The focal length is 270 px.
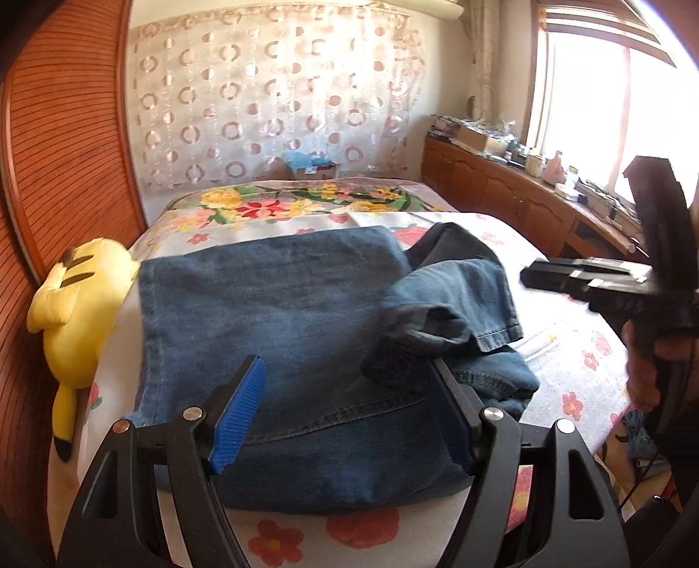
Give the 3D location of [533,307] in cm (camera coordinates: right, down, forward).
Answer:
(25.0, 2.0, 29.0)

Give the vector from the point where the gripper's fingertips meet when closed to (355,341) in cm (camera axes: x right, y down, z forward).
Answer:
(0.9, 0.4, 7.4)

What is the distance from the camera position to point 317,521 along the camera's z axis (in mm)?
122

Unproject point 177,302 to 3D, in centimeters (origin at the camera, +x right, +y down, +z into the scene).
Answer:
(-14.2, 0.9, 19.7)

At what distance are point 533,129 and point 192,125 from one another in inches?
97.57

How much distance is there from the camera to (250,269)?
0.744 feet

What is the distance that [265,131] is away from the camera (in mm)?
1664

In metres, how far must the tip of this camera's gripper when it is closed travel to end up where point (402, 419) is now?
0.058

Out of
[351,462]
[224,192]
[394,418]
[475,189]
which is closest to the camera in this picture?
[351,462]

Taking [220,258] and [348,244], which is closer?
[220,258]

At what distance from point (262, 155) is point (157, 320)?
1.953 meters

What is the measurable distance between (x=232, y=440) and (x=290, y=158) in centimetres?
208.2

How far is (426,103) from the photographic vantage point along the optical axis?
175.8cm

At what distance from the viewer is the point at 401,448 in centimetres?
13.4

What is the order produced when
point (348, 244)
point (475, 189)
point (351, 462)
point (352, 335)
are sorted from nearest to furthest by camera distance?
point (351, 462)
point (352, 335)
point (348, 244)
point (475, 189)

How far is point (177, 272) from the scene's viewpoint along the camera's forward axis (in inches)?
7.92

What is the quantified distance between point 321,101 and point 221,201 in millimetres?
1192

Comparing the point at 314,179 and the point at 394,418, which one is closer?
the point at 394,418

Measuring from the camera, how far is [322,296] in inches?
9.16

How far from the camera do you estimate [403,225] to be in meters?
0.429

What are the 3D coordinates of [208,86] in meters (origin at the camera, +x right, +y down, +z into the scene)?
(-0.957, -1.450, 1.299)

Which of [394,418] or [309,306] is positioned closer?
[394,418]

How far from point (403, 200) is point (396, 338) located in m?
1.285

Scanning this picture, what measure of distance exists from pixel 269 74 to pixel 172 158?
0.945 m

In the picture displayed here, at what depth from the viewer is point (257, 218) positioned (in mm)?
1017

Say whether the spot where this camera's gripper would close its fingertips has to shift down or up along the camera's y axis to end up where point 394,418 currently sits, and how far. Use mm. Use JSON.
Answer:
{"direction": "down", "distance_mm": 42}

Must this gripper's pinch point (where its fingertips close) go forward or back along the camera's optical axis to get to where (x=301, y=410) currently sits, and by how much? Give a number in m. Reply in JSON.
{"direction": "forward", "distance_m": 0.023}
